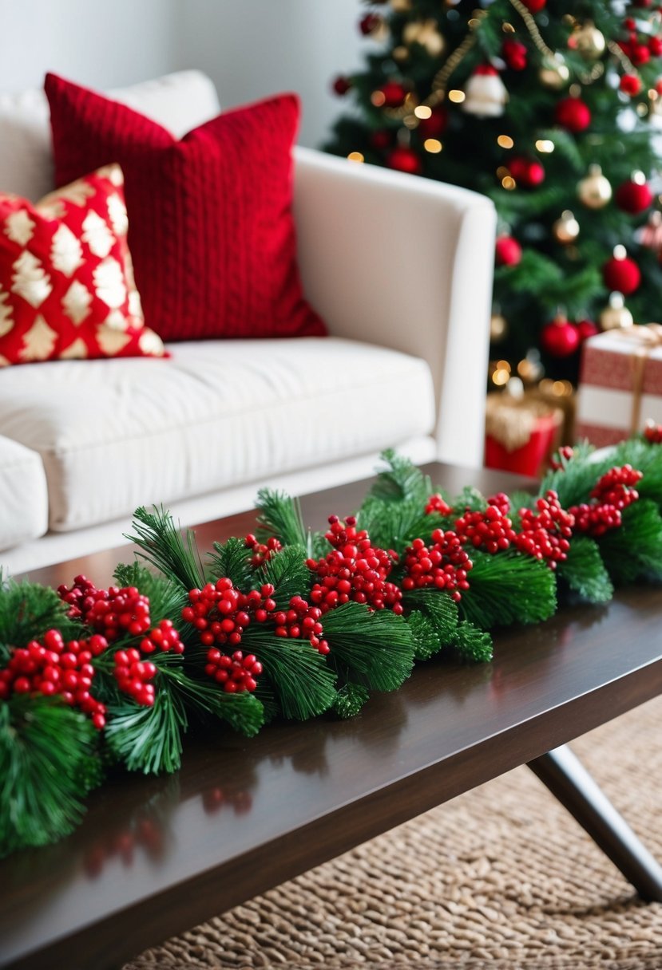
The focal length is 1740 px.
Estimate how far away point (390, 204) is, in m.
3.246
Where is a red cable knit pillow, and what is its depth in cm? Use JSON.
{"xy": [199, 211], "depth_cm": 315.6}
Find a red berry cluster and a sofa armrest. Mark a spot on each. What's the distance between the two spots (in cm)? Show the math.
Red berry cluster: pixel (232, 622), depth ~ 198.5 cm
Sofa armrest: pixel (405, 278), depth ~ 324.8 cm
Difference across the image ~ 59.7 cm
Depth difference = 324.8 - 198.5 = 126.3 cm
Distance = sqrt(difference across the image**2 + depth difference**2) = sqrt(59.7**2 + 126.3**2) = 139.7 cm
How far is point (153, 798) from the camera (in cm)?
187.0
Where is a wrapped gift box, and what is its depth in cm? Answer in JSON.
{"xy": [521, 432], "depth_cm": 369.1}
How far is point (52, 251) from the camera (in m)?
2.969
